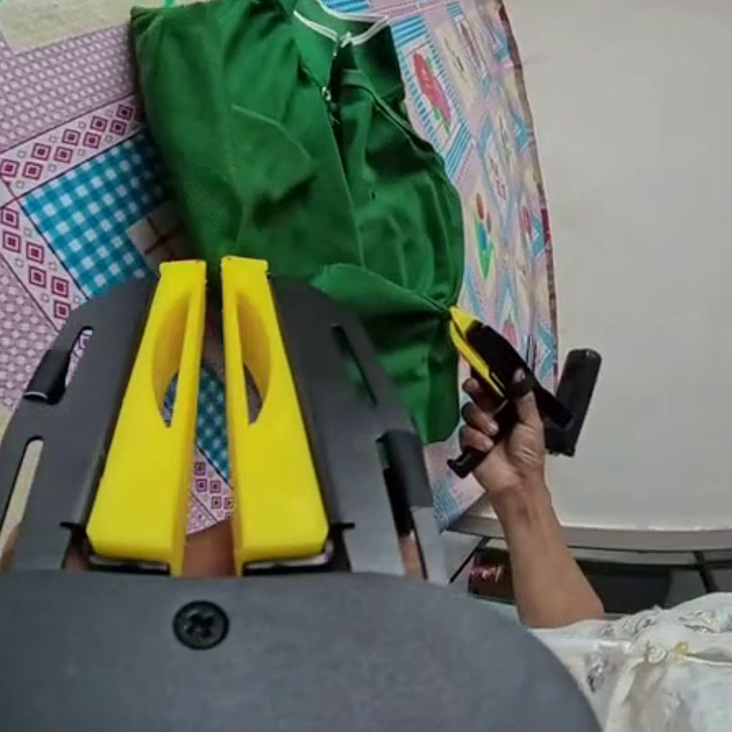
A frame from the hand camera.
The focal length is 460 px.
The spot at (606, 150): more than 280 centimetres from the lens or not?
No.
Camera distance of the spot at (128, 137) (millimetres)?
227 millimetres.
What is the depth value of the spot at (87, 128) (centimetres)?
20.3 centimetres.
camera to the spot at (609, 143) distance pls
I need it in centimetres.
140.5 centimetres.
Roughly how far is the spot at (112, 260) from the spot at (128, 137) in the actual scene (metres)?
0.079 metres.
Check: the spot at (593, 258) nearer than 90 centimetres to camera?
No.
